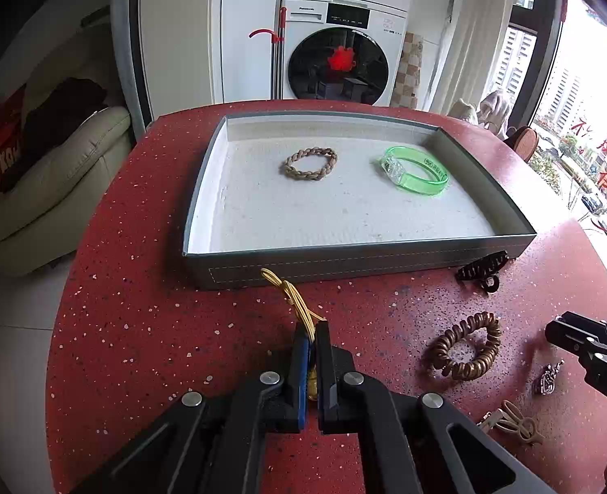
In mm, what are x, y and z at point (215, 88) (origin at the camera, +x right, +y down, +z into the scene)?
(-333, -595, 762)

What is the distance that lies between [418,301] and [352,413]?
0.368ft

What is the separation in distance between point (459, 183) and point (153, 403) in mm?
352

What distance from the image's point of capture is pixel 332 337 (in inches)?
5.38

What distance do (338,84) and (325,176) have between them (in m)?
1.100

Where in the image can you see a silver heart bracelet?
[549, 378]

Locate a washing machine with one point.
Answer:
[339,47]

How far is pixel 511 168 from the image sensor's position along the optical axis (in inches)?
13.10

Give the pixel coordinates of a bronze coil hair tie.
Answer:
(467, 346)

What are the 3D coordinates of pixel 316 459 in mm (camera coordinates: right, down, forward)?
(5, 104, 91)

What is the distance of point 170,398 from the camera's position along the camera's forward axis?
10.6 cm

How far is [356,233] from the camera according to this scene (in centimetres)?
18.5

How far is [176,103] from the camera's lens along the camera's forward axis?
2.450ft

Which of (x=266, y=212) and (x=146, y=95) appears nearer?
(x=266, y=212)

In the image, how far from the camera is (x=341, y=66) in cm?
96.0

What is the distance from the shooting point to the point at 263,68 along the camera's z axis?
956 mm

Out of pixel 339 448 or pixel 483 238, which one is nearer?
pixel 339 448

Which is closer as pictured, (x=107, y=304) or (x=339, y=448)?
(x=339, y=448)

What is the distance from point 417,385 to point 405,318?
0.044 metres

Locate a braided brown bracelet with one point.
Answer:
(311,163)

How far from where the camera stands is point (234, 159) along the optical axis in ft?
0.814

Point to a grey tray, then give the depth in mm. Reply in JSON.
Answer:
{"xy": [351, 262], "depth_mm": 147}

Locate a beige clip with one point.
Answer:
(514, 423)
